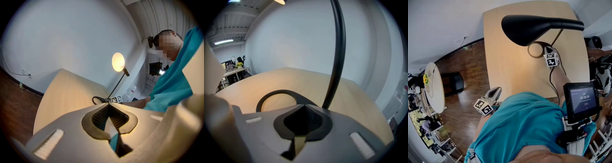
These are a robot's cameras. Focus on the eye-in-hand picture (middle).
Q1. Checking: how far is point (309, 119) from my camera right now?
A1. ~82 millimetres.

